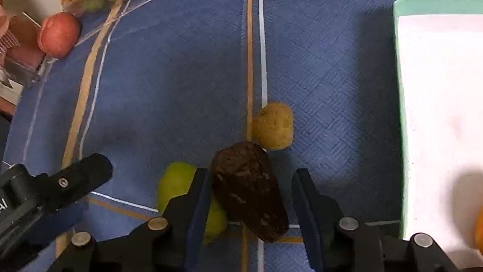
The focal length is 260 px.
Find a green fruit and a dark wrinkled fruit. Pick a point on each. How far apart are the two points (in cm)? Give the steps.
Green fruit: pixel (177, 178), depth ≈ 13.1 cm
Dark wrinkled fruit: pixel (245, 183), depth ≈ 11.5 cm
Offset across the image ≈ 3.7 cm
Depth offset = 13.1 - 11.5 = 1.6 cm
Straight-line distance = sqrt(offset across the image^2 + depth offset^2) = sqrt(3.7^2 + 1.6^2) = 4.0 cm
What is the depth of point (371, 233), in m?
0.068
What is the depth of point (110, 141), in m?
0.209
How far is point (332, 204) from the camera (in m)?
0.086
